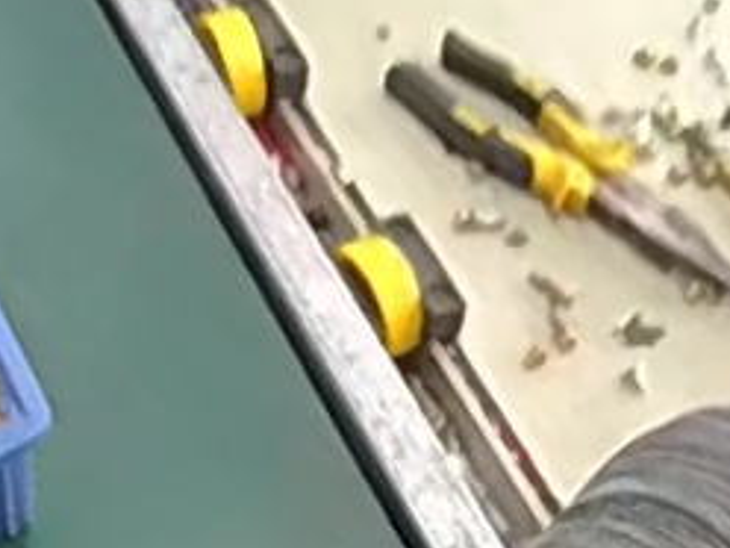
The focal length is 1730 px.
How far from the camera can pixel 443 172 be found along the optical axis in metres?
0.783

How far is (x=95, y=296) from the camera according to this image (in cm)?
67.5

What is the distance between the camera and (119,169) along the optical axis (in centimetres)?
77.8

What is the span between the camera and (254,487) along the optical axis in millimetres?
656

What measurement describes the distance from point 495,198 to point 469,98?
2.13 inches

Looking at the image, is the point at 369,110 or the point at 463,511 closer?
the point at 463,511

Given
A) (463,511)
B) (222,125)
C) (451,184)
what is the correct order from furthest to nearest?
(451,184), (222,125), (463,511)

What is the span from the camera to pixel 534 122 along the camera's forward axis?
791 millimetres

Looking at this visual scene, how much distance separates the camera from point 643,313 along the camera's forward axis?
73.0 cm

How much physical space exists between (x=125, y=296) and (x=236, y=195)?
0.081 metres

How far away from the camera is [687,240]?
0.749m

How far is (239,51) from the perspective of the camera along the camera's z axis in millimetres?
743

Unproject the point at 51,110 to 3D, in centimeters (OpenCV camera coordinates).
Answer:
(-13.9, -7.3, 76.9)

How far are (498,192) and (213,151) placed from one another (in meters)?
0.161

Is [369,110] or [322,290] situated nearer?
[322,290]

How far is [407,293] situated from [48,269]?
0.450ft

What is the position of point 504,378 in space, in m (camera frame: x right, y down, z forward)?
(0.055, 0.042, 0.706)

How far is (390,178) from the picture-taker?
0.779 m

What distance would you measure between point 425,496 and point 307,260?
105 mm

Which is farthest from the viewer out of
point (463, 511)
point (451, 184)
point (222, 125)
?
point (451, 184)

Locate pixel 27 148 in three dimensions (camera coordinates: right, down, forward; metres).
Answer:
(-0.147, -0.055, 0.754)

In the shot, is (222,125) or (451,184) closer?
(222,125)

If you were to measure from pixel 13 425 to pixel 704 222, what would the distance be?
373 mm
